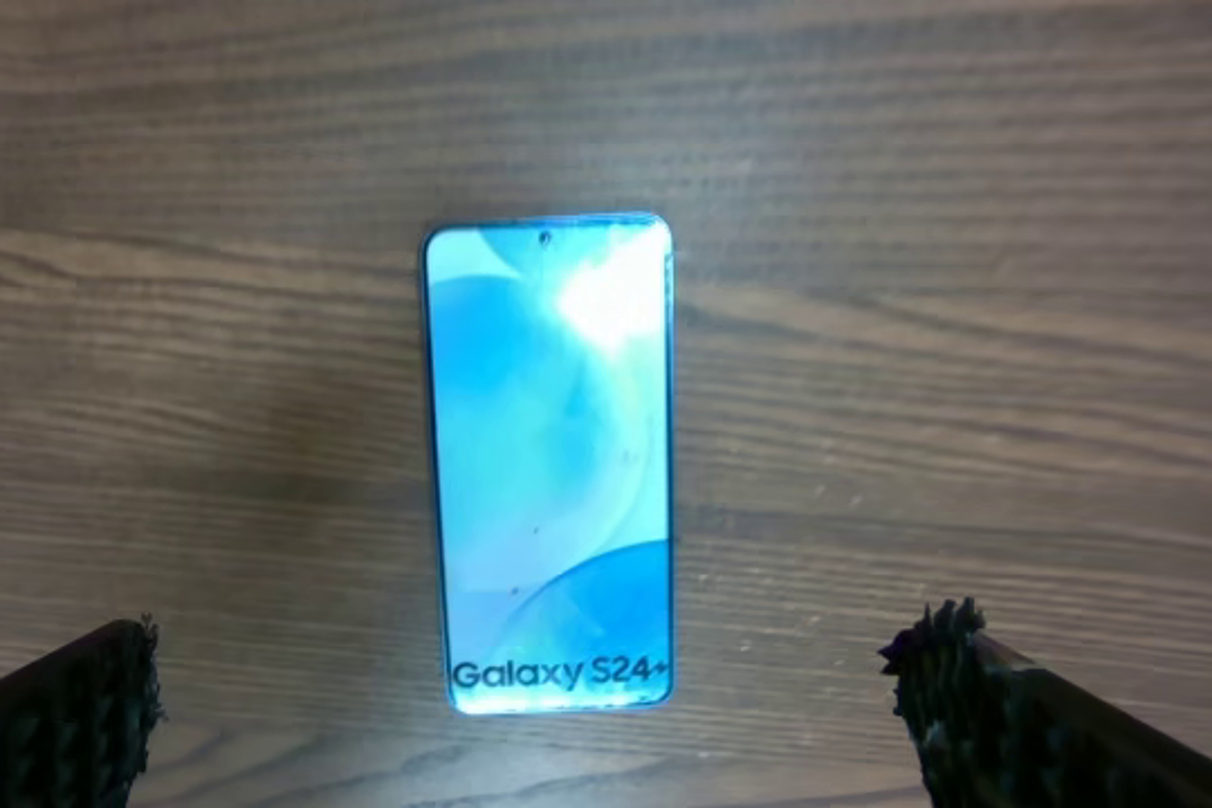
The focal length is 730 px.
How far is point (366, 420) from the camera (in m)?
0.236
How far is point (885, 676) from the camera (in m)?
0.250
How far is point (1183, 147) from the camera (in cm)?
22.6
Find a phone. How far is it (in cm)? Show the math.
Position in the image: (544, 288)
Opposite edges: (545, 221), (568, 708)
Span in pixels = √((568 − 545)² + (708 − 221)²) = 488 px
True span ≈ 15.7 cm
Depth = focal length × true span ÷ span in pixels = 730 × 15.7 ÷ 488 = 23.5 cm
